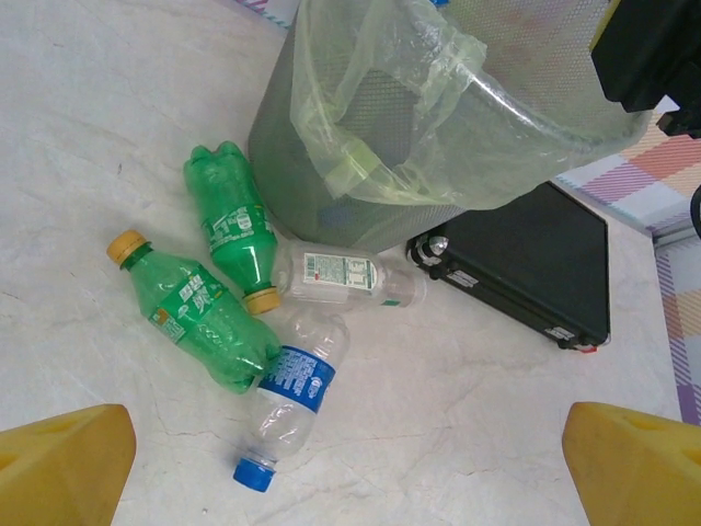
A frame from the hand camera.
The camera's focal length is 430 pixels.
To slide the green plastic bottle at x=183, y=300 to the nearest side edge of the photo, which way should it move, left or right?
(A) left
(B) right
(A)
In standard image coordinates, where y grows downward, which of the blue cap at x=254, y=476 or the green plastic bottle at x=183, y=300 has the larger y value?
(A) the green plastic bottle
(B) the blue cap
(B)
